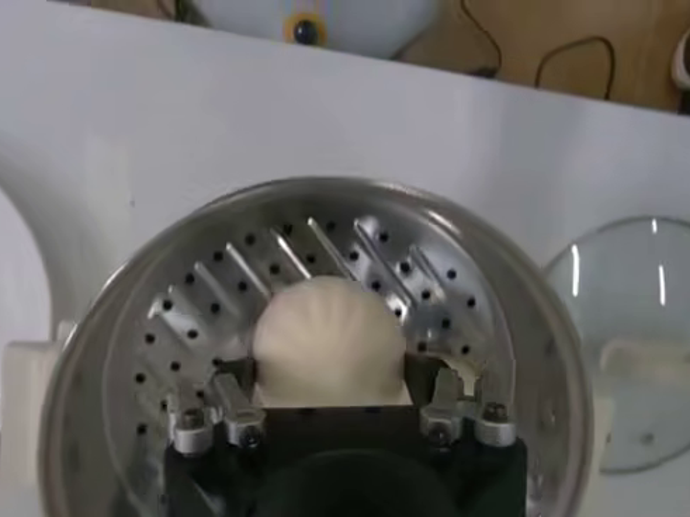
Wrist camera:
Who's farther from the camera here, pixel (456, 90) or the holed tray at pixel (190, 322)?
pixel (456, 90)

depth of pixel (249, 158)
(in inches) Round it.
17 inches

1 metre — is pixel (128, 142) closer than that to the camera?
yep

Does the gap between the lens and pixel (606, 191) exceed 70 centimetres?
nope

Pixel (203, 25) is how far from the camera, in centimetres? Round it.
93 centimetres

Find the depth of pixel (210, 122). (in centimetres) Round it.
42 centimetres

